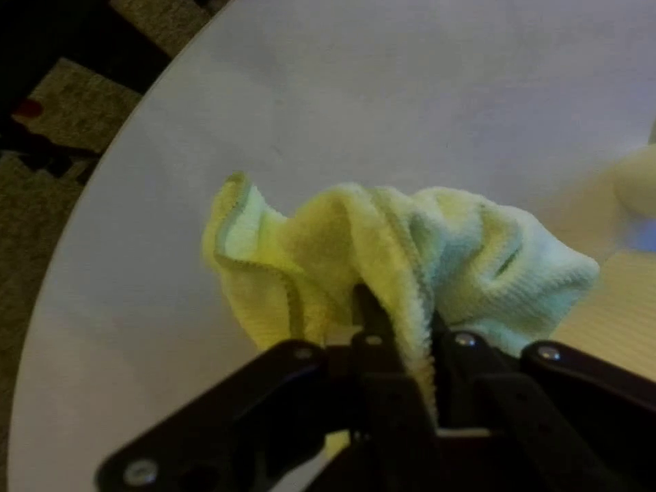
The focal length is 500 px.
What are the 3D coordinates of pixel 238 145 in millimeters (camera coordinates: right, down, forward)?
(-79, -88, 439)

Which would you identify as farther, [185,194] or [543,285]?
[185,194]

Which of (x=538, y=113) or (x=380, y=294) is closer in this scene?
(x=380, y=294)

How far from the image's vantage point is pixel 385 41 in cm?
43.0

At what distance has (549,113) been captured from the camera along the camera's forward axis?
44.8 centimetres

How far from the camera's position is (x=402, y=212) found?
15.1cm

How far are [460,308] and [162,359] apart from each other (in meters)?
0.382

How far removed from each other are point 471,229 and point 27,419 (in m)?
0.500

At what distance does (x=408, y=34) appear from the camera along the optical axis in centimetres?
43.1

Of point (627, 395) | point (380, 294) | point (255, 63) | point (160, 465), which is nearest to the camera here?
point (160, 465)

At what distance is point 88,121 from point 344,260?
1.163 meters

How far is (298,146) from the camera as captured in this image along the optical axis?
44.2 cm

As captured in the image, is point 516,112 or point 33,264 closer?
point 516,112

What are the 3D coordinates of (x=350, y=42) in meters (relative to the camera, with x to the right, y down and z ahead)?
(0.019, -0.173, 0.429)

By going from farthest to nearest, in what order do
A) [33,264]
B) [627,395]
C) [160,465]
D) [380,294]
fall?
[33,264]
[380,294]
[627,395]
[160,465]

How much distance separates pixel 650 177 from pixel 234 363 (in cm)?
38.5

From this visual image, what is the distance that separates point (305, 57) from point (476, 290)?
33.0cm

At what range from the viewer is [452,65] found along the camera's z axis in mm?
437

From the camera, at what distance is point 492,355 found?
12.4 centimetres

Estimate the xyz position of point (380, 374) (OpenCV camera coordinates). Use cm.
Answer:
(1.1, 2.7, 10.5)

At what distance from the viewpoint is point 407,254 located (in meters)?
0.148

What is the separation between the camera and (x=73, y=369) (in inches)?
18.53

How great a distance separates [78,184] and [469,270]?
118.2cm
